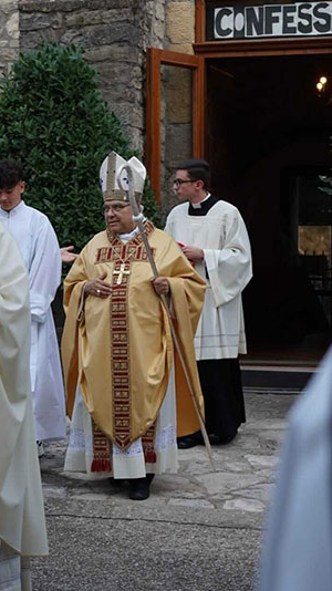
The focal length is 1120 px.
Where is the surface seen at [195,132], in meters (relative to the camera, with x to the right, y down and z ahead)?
(0.26, -1.46, 10.05)

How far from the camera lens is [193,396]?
6149 millimetres

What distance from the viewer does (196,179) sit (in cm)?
765

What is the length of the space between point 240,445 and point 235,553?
259 centimetres

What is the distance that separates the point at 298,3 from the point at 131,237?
14.8 feet

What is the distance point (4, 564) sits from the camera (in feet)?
12.5

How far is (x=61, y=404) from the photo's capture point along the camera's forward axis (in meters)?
6.79

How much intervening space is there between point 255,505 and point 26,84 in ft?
14.8

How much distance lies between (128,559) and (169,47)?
6.23 metres

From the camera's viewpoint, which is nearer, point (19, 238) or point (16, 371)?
point (16, 371)

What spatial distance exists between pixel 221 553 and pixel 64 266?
453 centimetres

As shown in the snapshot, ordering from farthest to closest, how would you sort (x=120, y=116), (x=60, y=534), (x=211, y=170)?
(x=211, y=170)
(x=120, y=116)
(x=60, y=534)

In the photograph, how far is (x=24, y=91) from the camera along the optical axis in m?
9.03

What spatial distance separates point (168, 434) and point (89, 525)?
0.84 metres

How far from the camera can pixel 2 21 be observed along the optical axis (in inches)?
409

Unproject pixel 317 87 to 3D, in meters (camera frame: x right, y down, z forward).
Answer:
(1.90, -2.60, 14.07)

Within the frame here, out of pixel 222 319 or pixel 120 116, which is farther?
pixel 120 116

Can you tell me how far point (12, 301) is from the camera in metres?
3.81

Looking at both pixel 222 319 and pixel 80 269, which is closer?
pixel 80 269

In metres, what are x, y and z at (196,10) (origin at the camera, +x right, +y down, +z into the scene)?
(0.27, -2.54, 9.98)

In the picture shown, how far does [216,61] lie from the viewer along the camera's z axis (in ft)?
33.9

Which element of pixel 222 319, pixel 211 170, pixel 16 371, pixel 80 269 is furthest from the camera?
pixel 211 170

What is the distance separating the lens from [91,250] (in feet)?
20.3
